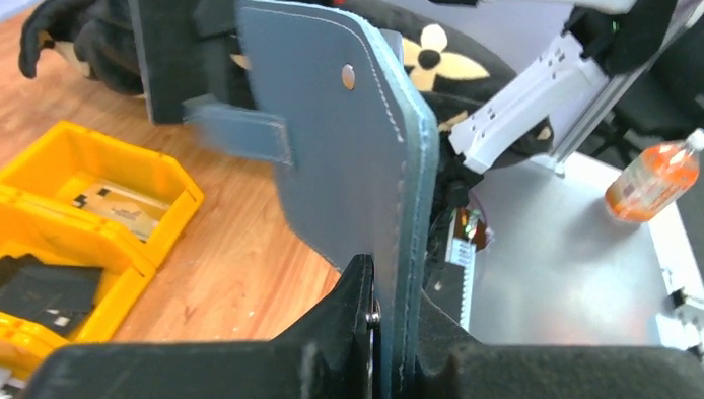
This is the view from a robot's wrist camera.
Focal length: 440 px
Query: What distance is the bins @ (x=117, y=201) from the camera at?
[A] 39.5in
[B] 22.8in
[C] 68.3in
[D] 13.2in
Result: B
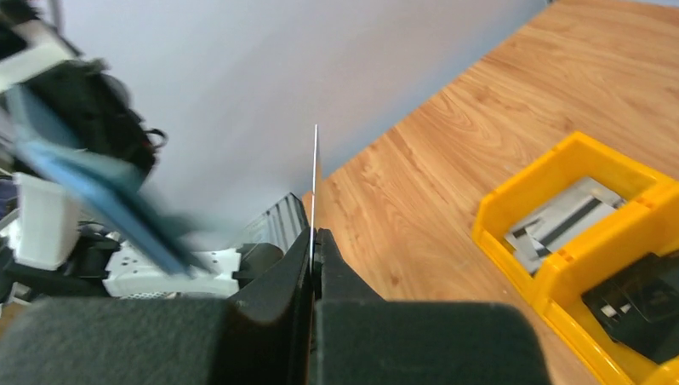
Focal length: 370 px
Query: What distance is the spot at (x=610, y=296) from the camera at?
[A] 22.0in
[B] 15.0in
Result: B
